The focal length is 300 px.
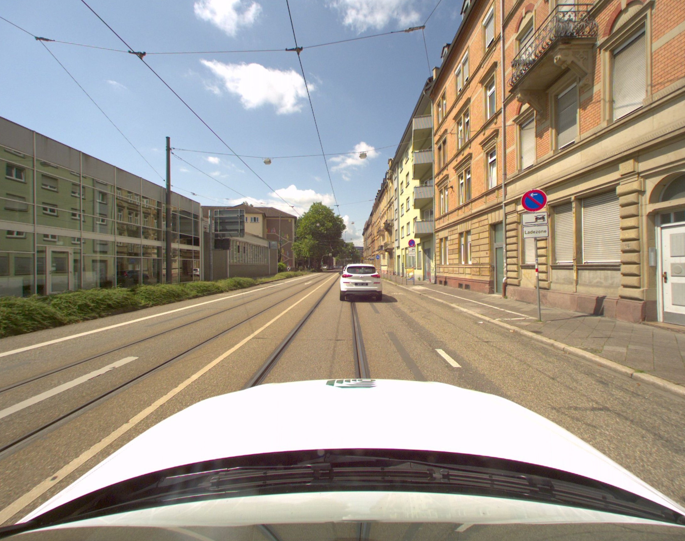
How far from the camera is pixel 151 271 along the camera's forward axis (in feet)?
86.9

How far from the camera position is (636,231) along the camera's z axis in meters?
7.09

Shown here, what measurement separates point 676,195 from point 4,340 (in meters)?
14.8

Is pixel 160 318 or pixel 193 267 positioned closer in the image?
pixel 160 318

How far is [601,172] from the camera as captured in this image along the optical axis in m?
8.03

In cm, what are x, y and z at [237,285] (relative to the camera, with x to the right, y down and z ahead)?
(-757, 108, 2195)

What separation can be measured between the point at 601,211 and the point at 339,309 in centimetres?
829

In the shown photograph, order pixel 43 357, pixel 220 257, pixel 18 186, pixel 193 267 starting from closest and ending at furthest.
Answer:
pixel 43 357 < pixel 18 186 < pixel 193 267 < pixel 220 257

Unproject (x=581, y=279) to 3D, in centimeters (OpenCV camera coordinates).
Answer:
(716, 26, 898)

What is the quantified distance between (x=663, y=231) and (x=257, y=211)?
233 feet

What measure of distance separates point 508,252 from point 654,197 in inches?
237

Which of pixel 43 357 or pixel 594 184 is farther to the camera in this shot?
pixel 594 184

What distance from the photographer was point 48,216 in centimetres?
2546

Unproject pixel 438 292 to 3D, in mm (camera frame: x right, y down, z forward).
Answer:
(5184, 1172, 16288)

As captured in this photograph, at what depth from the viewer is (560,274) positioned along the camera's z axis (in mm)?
9858

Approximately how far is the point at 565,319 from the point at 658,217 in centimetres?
305

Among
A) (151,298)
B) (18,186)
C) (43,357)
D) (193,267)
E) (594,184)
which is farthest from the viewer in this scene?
(193,267)

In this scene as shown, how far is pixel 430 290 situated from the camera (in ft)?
59.5

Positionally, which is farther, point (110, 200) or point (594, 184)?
point (110, 200)

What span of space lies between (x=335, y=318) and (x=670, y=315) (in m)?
7.85

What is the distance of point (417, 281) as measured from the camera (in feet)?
88.4

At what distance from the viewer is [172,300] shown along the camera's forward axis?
44.7ft

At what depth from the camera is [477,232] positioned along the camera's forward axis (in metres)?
15.9
